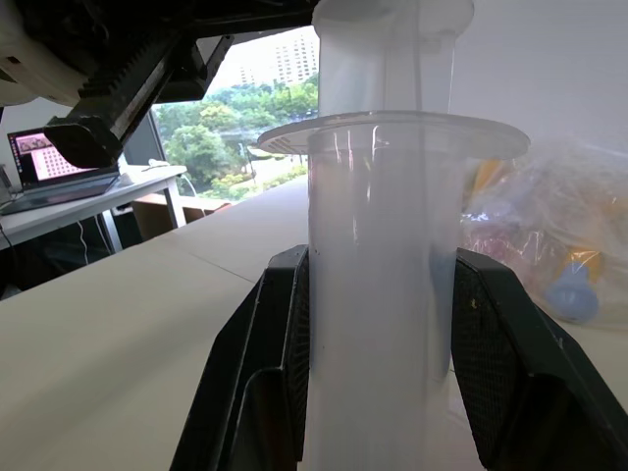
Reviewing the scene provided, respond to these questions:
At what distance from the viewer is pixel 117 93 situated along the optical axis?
3.93 inches

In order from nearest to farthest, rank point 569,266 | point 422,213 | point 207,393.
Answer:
1. point 207,393
2. point 422,213
3. point 569,266

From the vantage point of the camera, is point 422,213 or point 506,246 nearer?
point 422,213

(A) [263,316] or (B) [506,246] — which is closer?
(A) [263,316]

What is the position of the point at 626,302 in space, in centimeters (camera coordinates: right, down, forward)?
(22.7, 4.8, 27.3)

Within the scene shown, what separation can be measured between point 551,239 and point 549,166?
115 millimetres

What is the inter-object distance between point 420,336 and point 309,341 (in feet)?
0.084

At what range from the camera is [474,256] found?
84 mm

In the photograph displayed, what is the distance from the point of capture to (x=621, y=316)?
27.5 centimetres

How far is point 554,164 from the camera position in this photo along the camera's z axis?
399 millimetres

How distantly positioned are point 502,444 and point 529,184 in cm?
37.6

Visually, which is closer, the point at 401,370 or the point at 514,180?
the point at 401,370

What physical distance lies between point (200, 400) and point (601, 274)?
12.91 inches

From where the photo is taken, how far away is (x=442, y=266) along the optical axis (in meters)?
0.081

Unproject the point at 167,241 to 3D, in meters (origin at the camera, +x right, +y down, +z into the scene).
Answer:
(-0.227, 0.011, 0.619)

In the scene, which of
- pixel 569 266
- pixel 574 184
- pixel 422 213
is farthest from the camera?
pixel 574 184

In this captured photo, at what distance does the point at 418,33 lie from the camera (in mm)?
86

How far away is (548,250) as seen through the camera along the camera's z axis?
31.3 centimetres

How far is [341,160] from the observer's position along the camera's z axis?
8.1 cm

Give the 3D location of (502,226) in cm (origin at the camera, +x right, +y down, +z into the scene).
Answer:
(16.9, -0.8, 33.6)

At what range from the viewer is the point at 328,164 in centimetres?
8.3

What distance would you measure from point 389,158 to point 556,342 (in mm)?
43
